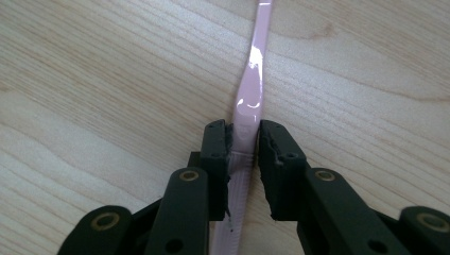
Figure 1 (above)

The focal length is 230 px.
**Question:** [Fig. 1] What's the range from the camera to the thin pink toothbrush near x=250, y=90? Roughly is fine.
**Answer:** 4 inches

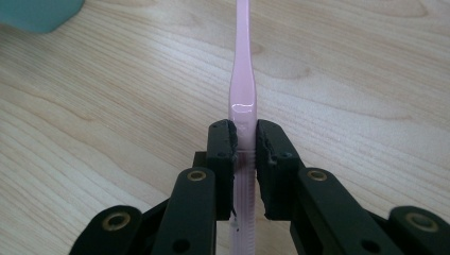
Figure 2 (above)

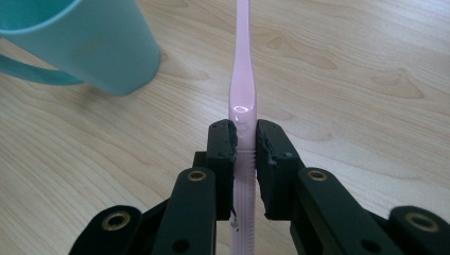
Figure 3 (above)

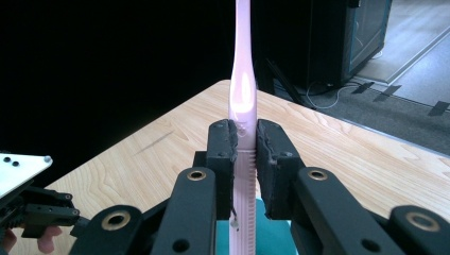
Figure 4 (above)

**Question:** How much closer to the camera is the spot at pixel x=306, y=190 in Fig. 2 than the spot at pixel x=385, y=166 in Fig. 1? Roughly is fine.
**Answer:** 2 inches

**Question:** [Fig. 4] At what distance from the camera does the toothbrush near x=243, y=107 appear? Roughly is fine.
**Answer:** 4 inches

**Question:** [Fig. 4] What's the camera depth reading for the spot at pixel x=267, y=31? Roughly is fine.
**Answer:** 55 inches

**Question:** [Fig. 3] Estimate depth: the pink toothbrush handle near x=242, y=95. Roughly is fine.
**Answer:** 4 inches

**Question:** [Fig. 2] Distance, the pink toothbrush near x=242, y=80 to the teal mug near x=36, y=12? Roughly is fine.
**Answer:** 6 inches

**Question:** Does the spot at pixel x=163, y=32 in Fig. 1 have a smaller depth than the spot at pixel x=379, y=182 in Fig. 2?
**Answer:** yes

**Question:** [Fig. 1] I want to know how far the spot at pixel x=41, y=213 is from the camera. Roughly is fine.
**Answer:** 5 inches

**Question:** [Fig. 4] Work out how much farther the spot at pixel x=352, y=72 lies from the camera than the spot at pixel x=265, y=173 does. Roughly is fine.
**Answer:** 56 inches

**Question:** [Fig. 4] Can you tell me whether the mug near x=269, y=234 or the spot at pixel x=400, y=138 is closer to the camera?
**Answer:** the mug near x=269, y=234

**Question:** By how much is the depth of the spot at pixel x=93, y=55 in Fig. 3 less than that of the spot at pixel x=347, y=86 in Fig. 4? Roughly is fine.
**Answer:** 54 inches

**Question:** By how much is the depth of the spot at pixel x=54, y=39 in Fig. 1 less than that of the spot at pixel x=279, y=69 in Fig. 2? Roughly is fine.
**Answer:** 2 inches

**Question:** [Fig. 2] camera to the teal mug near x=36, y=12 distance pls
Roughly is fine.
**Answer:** 6 inches

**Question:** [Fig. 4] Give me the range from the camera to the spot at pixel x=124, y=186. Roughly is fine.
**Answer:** 15 inches

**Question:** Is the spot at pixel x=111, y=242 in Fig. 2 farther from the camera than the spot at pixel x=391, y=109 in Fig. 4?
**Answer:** no

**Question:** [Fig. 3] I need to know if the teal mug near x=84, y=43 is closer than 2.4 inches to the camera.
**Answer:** no

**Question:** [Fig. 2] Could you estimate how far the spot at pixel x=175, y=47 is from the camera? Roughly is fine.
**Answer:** 6 inches

